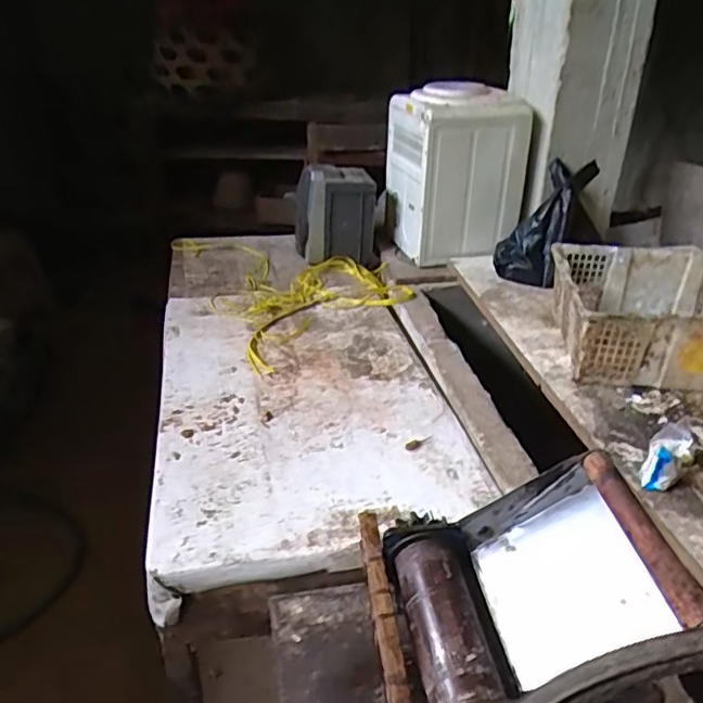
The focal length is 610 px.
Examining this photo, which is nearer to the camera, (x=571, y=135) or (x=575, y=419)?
(x=575, y=419)

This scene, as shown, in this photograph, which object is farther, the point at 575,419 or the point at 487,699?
the point at 575,419

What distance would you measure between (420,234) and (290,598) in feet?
3.749

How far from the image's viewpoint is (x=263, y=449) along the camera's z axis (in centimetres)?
105.8

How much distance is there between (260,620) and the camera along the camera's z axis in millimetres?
891

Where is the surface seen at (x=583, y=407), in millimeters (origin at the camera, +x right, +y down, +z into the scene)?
(428, 103, 1126)

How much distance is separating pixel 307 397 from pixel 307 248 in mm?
697

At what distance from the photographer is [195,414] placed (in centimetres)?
113.4

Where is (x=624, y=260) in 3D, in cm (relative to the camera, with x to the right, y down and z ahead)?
(61.5, -20.4, 137.2)

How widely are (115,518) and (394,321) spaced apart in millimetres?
986

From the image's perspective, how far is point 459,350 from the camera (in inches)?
52.99

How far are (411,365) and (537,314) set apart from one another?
0.366 m

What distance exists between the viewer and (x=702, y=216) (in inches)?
70.70

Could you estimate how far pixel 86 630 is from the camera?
1.336 metres

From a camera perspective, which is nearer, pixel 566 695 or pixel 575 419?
pixel 566 695

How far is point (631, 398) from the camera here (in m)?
1.153

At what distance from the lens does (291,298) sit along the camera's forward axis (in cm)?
156.2

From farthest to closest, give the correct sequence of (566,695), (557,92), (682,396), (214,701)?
(557,92) > (214,701) > (682,396) > (566,695)

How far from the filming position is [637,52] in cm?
154.4

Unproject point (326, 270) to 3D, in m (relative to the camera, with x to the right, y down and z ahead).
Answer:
(-0.073, -0.231, 1.745)

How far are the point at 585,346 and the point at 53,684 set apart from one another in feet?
4.083

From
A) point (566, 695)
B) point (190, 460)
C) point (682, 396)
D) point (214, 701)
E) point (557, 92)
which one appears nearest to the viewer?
point (566, 695)

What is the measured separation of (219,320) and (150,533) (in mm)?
691
